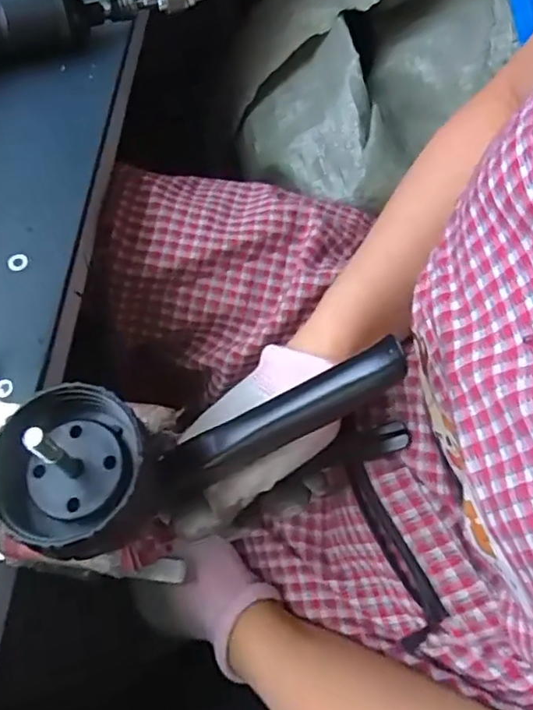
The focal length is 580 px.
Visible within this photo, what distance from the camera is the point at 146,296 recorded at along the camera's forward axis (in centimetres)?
42.1

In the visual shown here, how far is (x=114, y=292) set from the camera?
41.9cm

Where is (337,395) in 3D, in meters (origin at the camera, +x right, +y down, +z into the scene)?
(0.027, 0.014, 0.255)

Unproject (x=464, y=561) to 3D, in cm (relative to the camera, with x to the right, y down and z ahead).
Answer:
(9.7, 10.1, 32.8)

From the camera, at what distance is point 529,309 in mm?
226

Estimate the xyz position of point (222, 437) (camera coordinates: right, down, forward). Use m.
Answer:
(-0.023, 0.035, 0.274)

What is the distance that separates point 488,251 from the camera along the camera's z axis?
245 mm

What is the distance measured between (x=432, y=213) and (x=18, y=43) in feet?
1.066

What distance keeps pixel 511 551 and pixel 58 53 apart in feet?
1.403

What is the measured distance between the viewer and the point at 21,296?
332mm

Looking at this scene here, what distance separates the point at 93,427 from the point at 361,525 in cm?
17.1

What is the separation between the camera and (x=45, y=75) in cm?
40.0

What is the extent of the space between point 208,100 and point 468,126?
1.162 feet

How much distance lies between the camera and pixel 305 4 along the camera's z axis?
601mm

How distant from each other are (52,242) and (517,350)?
27.5cm

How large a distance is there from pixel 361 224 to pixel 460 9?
0.316 meters

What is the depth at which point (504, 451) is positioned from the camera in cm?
23.1

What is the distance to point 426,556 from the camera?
33.0 cm
